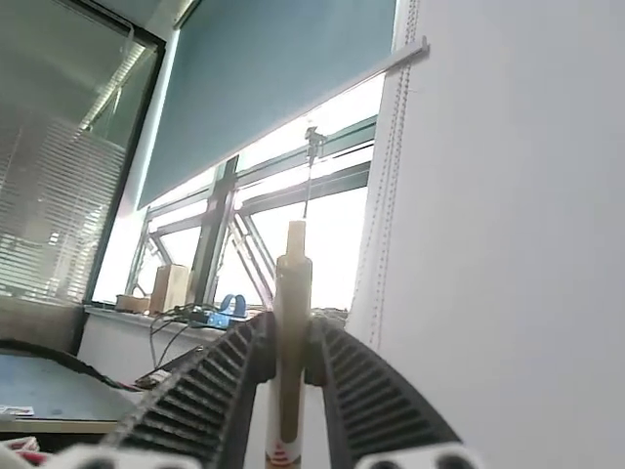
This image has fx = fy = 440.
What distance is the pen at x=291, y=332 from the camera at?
~0.12 metres
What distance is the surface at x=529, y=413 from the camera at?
~0.49 metres
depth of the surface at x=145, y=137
~2.63 metres
